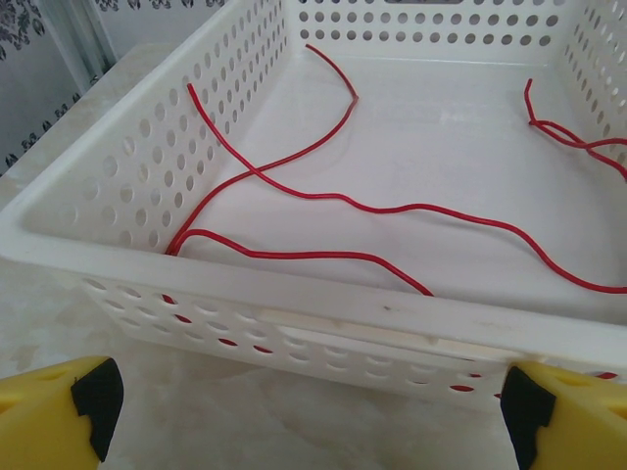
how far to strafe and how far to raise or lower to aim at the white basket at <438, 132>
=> right: 3.6 inches, up: 0.8 inches
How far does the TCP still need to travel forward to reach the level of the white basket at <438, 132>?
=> 8.3 inches
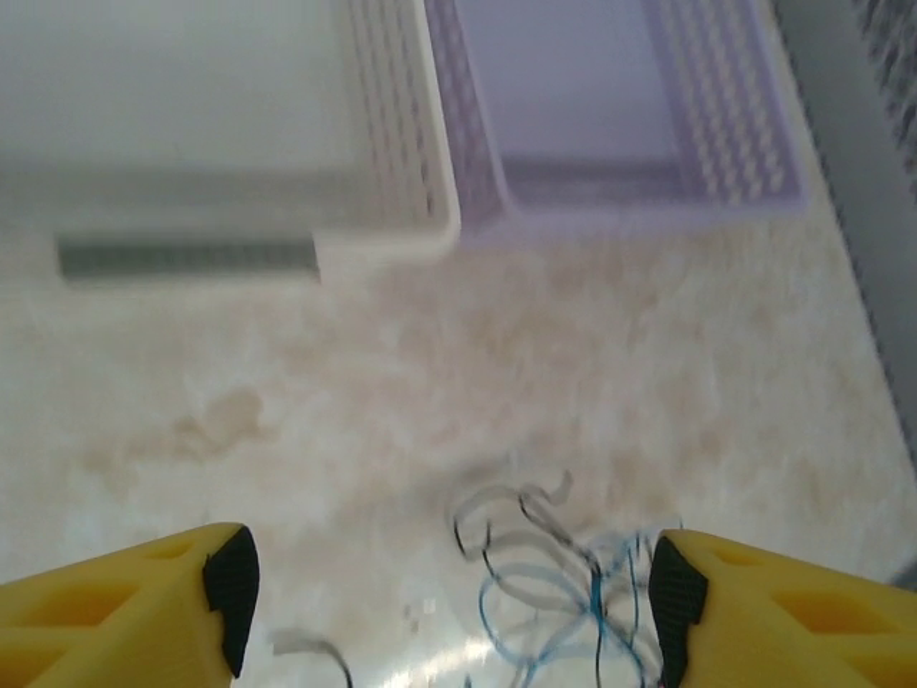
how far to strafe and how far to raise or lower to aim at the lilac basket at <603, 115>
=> right: 4.3 inches, up: 1.8 inches
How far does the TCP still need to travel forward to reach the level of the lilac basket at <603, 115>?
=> 14.8 inches
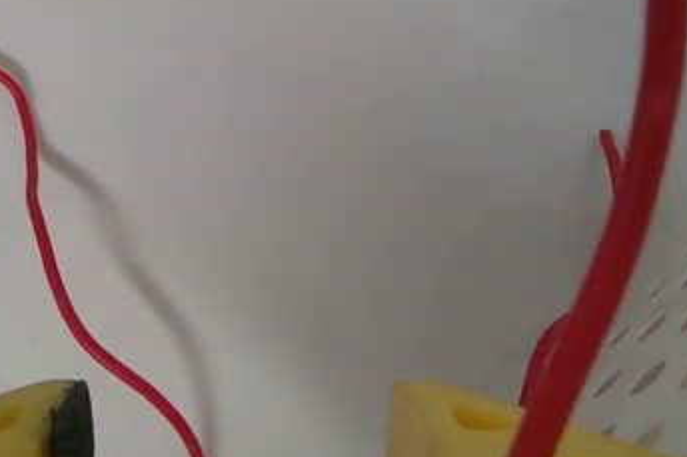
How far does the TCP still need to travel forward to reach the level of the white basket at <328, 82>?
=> 5.0 inches
